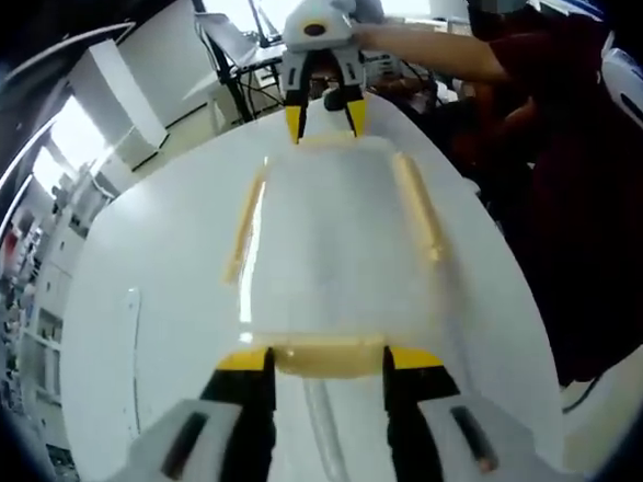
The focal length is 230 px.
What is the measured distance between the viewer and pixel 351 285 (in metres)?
0.185

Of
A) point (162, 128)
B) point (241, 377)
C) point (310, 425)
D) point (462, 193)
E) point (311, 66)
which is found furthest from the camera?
point (162, 128)

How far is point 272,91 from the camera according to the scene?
2673mm

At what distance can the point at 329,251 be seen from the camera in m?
0.202

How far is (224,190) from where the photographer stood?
41.3 centimetres

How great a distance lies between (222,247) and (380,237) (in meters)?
0.243

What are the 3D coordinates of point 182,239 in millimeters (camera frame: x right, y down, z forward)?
(-256, -3, 369)

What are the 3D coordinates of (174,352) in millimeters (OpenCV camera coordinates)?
(-210, 158, 251)

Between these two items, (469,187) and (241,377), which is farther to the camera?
(469,187)

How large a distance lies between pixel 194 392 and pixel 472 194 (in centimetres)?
46.6

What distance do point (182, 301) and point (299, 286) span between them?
0.225 metres

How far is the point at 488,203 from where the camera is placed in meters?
0.429

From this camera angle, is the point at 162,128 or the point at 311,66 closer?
the point at 311,66

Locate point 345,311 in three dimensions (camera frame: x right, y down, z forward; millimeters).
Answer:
(19, 55, 175)

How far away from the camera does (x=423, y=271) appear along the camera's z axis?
0.183 meters

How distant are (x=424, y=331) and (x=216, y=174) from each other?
18.94 inches

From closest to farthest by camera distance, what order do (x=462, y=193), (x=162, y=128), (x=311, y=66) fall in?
(x=311, y=66), (x=462, y=193), (x=162, y=128)

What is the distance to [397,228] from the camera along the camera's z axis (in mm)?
200

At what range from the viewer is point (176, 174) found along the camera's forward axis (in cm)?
52.8

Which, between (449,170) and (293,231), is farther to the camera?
(449,170)

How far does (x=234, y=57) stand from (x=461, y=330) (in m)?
0.806

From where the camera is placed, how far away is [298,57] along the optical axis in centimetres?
21.8

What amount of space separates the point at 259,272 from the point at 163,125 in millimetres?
5192
